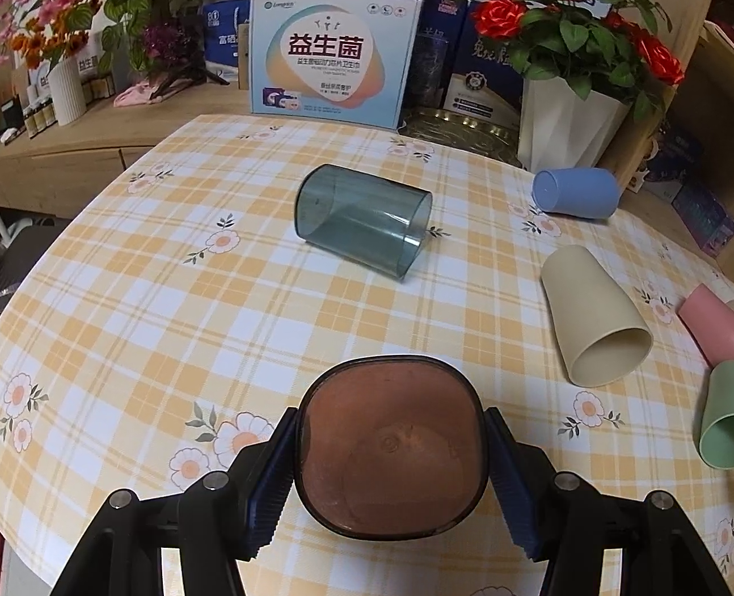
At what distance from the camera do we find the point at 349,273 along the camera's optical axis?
27.5cm

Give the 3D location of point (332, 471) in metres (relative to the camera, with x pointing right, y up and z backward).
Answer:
(-0.010, -0.048, -0.088)

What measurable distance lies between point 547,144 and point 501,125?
0.247m

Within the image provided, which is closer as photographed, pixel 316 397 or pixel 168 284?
pixel 316 397

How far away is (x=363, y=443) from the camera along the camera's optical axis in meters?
0.093

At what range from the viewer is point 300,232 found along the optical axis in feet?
0.895

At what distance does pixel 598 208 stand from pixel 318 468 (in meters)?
0.442

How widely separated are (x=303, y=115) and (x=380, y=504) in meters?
0.615

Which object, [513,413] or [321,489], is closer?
[321,489]

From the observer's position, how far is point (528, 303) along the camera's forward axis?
0.278m

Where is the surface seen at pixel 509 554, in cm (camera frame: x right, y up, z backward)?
(8.1, -14.7, -14.9)

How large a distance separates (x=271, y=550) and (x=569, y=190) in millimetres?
442

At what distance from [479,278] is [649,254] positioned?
32.7cm

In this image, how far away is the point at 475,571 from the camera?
0.142 m

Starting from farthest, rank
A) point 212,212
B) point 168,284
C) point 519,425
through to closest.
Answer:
point 212,212, point 168,284, point 519,425

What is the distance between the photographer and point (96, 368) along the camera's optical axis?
0.194 meters

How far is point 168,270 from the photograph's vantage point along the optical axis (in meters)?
0.259

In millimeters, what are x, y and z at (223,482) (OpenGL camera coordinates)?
(-35, -44, -70)

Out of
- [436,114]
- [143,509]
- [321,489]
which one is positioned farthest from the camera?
[436,114]

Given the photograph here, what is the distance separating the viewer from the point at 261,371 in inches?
8.38

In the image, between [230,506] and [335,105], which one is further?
[335,105]

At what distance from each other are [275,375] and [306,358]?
2.3cm

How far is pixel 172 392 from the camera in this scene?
19.4cm
